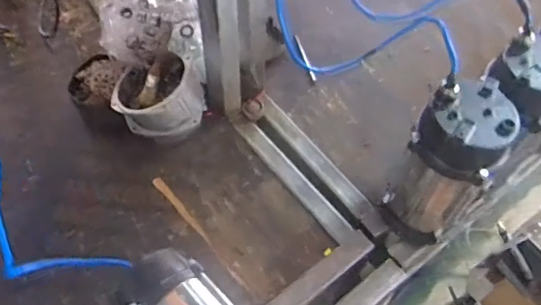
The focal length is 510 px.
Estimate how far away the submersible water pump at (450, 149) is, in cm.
74.5
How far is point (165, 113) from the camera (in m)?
0.817
